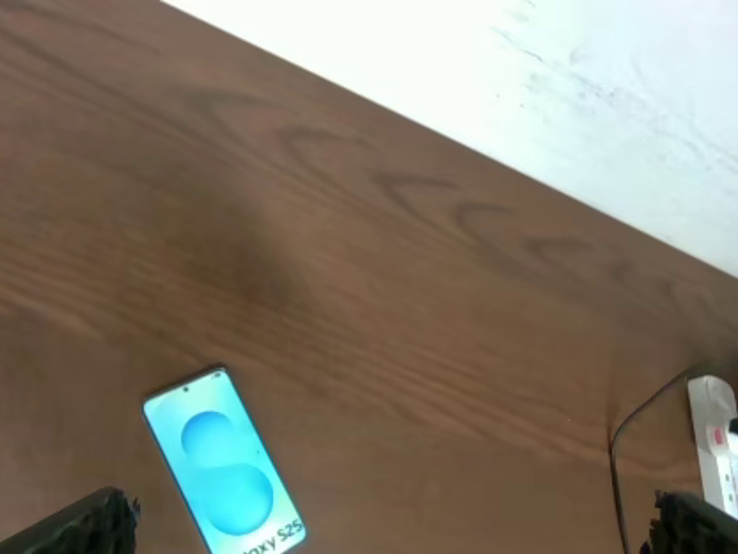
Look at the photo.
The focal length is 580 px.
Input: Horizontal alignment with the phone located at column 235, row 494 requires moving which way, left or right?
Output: left
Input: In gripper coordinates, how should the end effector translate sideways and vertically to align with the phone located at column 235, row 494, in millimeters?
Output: 114 millimeters left, then 227 millimeters down
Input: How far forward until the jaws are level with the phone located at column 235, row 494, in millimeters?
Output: 250 millimeters
